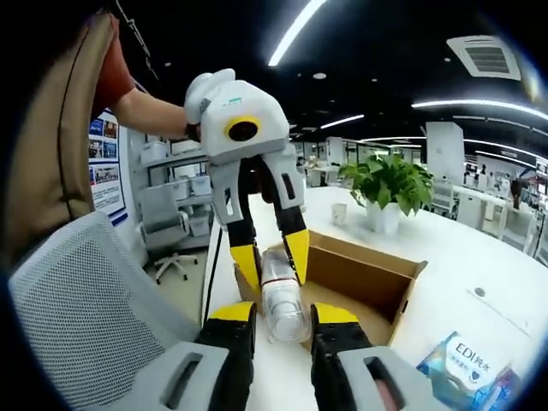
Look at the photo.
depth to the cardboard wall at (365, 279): 30.0cm
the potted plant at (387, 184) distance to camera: 52.8cm
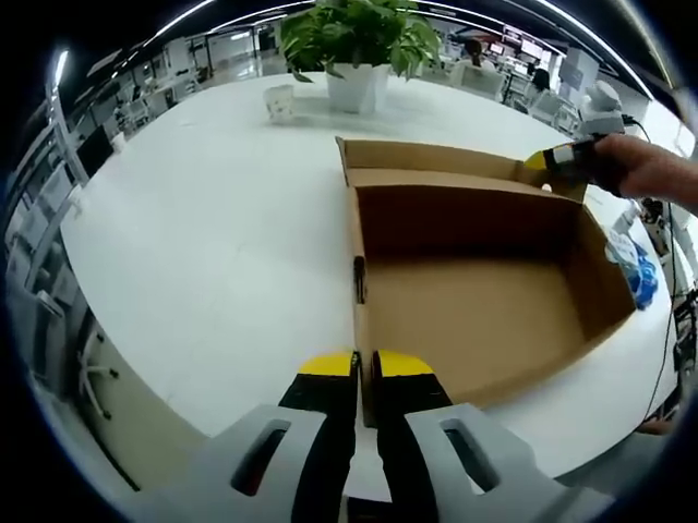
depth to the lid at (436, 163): 29.9cm
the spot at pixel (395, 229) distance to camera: 20.4cm
